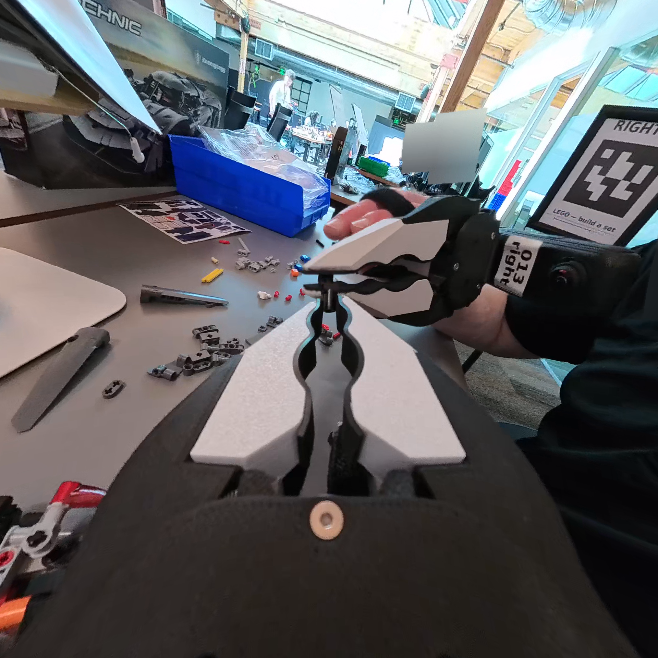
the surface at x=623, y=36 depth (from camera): 8.8 ft
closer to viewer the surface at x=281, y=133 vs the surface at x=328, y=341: the surface at x=328, y=341
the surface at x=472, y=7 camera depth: 13.0 ft
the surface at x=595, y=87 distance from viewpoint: 10.2 ft
